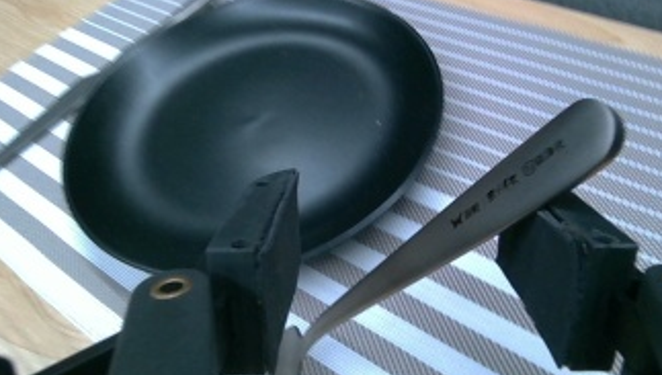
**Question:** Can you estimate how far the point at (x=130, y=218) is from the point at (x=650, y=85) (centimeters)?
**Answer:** Around 29.8 centimeters

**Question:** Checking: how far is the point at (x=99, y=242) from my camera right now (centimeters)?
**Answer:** Around 21.5 centimeters

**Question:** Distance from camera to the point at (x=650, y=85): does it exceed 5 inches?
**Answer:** Yes

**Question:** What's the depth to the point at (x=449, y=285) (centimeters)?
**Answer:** Around 20.1 centimeters

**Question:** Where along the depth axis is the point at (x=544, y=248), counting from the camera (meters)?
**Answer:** Around 0.076 meters

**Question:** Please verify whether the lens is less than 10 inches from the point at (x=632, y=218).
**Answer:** Yes

